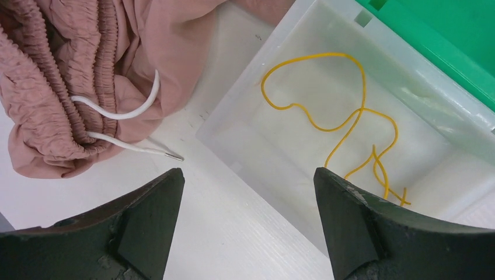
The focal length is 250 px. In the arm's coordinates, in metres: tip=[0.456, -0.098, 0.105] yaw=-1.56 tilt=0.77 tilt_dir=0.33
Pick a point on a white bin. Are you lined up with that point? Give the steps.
White bin: pixel (265, 141)
Going straight down, the gripper lands at: (277, 146)
Gap right in the picture ≈ -0.012 m
Gap up in the picture ≈ 0.004 m
Picture right, in the arm's axes = (cos(yaw), sin(yaw)) = (cos(-1.56), sin(-1.56)) = (0.011, -1.000)
Picture up, in the arm's axes = (-sin(yaw), cos(yaw)) = (1.000, 0.011)
Move = gap right × picture right + gap up × picture up = -0.012 × (0.011, -1.000) + 0.004 × (1.000, 0.011) = (0.004, 0.012) m
Goal = tip + move = (0.456, -0.098) + (0.004, 0.012) = (0.460, -0.086) m
Length of the move = √(0.004² + 0.012²) = 0.013 m
Lined up (within 0.02 m)? 0.013 < 0.02, so yes
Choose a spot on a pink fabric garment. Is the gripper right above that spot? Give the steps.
Pink fabric garment: pixel (84, 49)
Going straight down, the gripper lands at: (277, 146)
Gap right in the picture ≈ -0.153 m
Gap up in the picture ≈ 0.086 m
Picture right, in the arm's axes = (cos(yaw), sin(yaw)) = (cos(-1.56), sin(-1.56)) = (0.011, -1.000)
Picture up, in the arm's axes = (-sin(yaw), cos(yaw)) = (1.000, 0.011)
Move = gap right × picture right + gap up × picture up = -0.153 × (0.011, -1.000) + 0.086 × (1.000, 0.011) = (0.084, 0.154) m
Goal = tip + move = (0.456, -0.098) + (0.084, 0.154) = (0.540, 0.056) m
Length of the move = √(0.084² + 0.154²) = 0.175 m
Lined up (within 0.02 m)? 0.175 ≥ 0.02, so no
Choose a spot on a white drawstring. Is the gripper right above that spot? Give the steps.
White drawstring: pixel (76, 98)
Going straight down, the gripper lands at: (277, 146)
Gap right in the picture ≈ -0.165 m
Gap up in the picture ≈ 0.045 m
Picture right, in the arm's axes = (cos(yaw), sin(yaw)) = (cos(-1.56), sin(-1.56)) = (0.011, -1.000)
Picture up, in the arm's axes = (-sin(yaw), cos(yaw)) = (1.000, 0.011)
Move = gap right × picture right + gap up × picture up = -0.165 × (0.011, -1.000) + 0.045 × (1.000, 0.011) = (0.043, 0.165) m
Goal = tip + move = (0.456, -0.098) + (0.043, 0.165) = (0.499, 0.067) m
Length of the move = √(0.043² + 0.165²) = 0.171 m
Lined up (within 0.02 m)? 0.171 ≥ 0.02, so no
